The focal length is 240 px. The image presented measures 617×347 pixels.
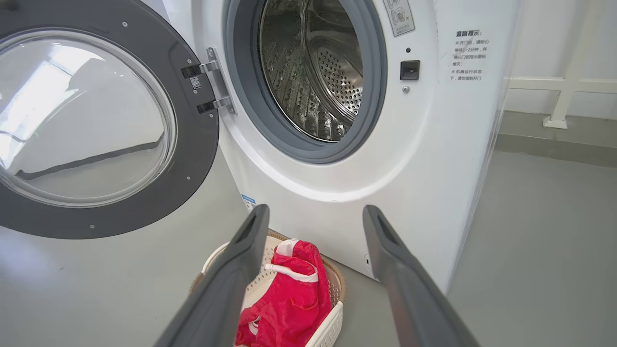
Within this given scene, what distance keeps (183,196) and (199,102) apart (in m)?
0.225

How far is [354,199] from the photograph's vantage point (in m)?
0.437

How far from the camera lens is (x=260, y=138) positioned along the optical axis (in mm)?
552

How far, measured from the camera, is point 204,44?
493mm

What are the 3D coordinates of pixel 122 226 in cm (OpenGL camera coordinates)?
(-40.3, -12.1, -50.4)

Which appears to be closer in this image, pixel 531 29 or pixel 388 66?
pixel 388 66

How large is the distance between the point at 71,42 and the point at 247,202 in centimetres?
54.4

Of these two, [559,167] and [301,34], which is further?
[559,167]

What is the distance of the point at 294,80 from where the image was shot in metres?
0.648

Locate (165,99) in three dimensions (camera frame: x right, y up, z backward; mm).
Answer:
(-279, 142, -458)

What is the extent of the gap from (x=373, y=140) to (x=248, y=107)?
29.0 cm

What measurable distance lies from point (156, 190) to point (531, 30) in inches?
49.60

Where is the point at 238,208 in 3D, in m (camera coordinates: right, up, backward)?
(-0.266, -0.144, -0.912)

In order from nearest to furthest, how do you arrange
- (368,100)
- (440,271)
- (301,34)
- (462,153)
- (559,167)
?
(462,153) < (368,100) < (440,271) < (301,34) < (559,167)

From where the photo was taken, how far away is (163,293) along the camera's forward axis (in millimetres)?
637

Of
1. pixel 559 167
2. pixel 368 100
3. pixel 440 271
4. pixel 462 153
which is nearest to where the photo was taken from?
pixel 462 153

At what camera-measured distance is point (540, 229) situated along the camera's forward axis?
1.962 ft

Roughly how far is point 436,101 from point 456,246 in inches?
8.92

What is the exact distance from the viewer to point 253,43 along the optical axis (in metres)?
0.481

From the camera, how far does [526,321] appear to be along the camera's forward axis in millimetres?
432

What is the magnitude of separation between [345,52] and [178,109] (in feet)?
1.506

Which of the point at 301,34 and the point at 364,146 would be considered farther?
the point at 301,34

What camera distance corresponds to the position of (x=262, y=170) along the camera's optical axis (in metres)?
0.584
